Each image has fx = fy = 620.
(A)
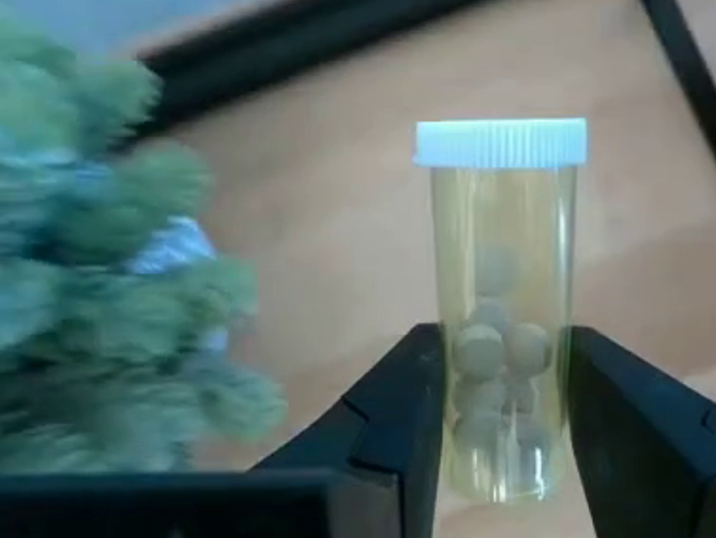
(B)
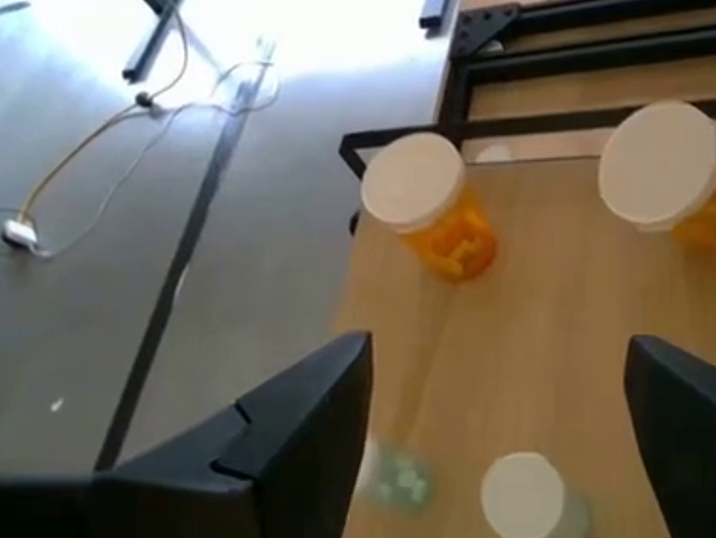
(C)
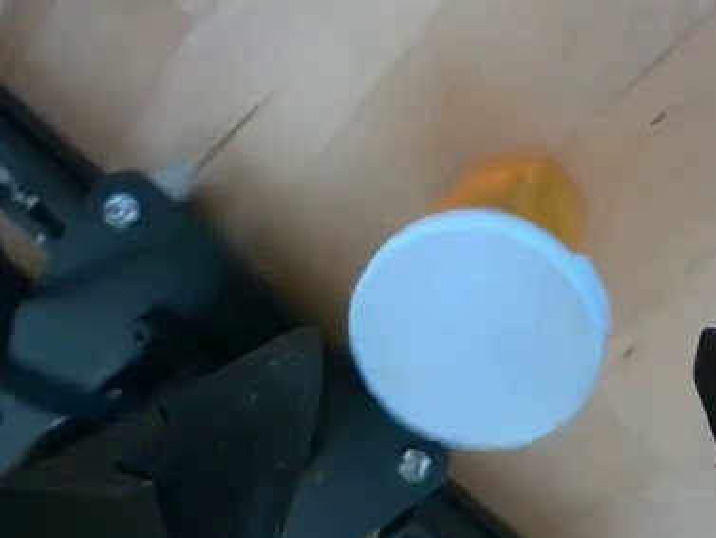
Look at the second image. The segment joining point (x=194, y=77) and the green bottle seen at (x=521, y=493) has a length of 2.340m.
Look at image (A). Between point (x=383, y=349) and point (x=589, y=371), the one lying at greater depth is point (x=383, y=349).
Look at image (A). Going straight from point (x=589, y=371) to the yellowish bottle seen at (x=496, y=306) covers 0.019m.
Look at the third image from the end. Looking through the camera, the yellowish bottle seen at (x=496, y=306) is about 0.097m away.
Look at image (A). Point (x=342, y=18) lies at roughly 0.206m from the camera.
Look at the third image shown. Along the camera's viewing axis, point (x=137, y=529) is 0.066m out.
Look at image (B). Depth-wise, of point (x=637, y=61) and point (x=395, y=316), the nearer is point (x=395, y=316).
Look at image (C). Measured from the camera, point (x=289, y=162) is 0.181m away.
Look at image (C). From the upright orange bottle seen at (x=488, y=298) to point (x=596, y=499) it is 0.124m.
